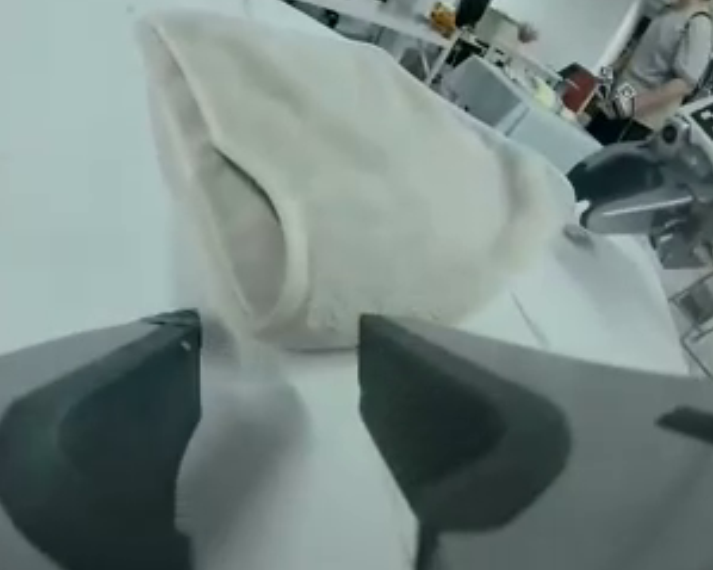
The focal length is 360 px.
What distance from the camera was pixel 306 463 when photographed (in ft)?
0.391

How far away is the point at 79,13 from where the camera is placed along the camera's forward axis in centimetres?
17.7

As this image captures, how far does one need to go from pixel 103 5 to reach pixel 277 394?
34.3cm

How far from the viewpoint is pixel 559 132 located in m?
1.495

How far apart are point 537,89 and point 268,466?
2071 millimetres

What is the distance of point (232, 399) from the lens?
0.117 m

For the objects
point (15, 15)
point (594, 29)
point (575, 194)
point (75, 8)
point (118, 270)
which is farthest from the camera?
point (594, 29)

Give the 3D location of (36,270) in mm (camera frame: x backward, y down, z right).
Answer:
(-96, 4, -106)

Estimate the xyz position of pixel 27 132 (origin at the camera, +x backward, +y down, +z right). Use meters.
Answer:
(-0.113, -0.059, -0.151)

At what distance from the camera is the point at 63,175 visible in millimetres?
116

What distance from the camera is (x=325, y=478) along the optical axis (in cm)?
12.0

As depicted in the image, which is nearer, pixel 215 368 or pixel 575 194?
pixel 215 368

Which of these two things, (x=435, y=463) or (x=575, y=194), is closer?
(x=435, y=463)

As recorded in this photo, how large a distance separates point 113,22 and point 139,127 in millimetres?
154

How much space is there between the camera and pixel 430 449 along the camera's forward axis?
0.282 feet

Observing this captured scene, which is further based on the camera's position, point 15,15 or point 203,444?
point 15,15

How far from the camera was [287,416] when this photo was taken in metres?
0.124

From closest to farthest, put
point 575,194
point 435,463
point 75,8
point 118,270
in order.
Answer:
point 435,463 → point 118,270 → point 75,8 → point 575,194

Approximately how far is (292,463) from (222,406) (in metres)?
0.028

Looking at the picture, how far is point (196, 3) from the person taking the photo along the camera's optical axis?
0.291 metres

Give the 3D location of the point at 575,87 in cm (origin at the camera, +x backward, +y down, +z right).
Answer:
(-436.1, -248.4, 325.5)

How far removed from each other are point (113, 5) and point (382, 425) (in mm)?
375

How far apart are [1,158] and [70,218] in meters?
0.047
